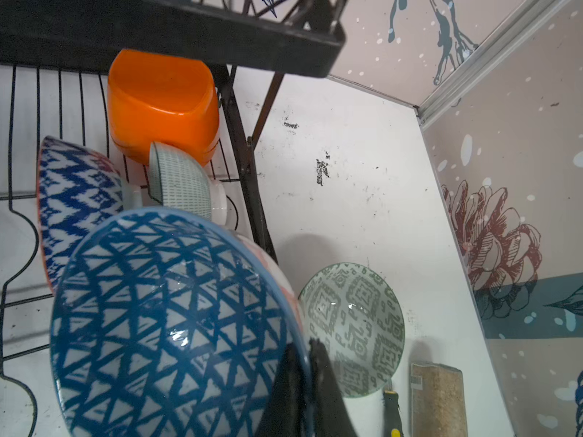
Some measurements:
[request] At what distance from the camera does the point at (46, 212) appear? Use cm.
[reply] 16.0 centimetres
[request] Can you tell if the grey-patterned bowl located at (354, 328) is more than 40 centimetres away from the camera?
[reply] nope
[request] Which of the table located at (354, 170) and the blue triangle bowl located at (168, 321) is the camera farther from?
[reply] the table
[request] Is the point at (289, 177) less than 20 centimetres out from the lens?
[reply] nope
